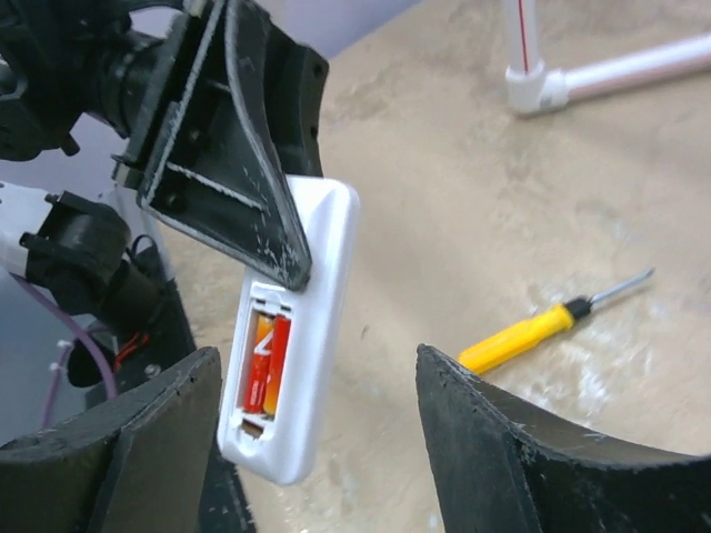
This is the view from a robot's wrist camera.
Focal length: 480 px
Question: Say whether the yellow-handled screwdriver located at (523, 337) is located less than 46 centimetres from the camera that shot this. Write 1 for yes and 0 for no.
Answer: 1

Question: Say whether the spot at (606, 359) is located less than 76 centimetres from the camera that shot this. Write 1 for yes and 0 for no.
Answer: 1

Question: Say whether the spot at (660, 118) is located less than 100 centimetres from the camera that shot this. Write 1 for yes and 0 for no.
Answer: 1

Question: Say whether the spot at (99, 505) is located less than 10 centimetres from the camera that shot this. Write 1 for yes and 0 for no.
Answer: 1

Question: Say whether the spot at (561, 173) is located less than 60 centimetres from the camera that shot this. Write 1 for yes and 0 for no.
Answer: 1

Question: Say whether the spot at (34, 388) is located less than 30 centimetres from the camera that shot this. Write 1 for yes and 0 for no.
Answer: 0

